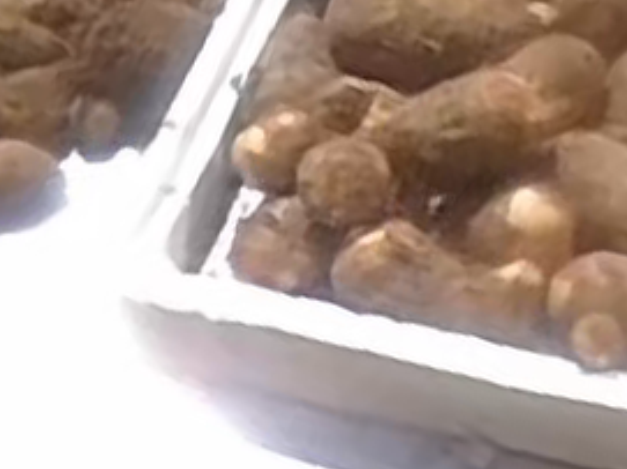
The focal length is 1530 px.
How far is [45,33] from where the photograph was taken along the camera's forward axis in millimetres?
760

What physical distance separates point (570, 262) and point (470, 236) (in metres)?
0.045

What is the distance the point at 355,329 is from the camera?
631 millimetres

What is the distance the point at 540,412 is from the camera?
606mm

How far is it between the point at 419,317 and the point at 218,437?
9.5 cm

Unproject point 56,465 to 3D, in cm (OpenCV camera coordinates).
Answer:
(-10.2, 9.2, 63.9)

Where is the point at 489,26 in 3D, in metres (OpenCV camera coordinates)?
(0.081, -0.096, 0.698)

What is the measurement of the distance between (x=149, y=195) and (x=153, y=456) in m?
0.116

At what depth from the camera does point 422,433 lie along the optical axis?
25.25 inches

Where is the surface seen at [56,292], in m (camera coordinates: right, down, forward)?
(-0.109, 0.024, 0.678)

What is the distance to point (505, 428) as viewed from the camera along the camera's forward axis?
24.66 inches

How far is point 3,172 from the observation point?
2.376 feet

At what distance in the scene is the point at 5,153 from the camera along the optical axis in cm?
72.2

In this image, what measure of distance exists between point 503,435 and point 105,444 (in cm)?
16.1

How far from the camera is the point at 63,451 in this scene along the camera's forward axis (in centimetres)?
64.1

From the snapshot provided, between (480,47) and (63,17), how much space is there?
20.9 centimetres

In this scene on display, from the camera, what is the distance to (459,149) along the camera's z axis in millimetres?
649

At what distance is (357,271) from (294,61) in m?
0.124
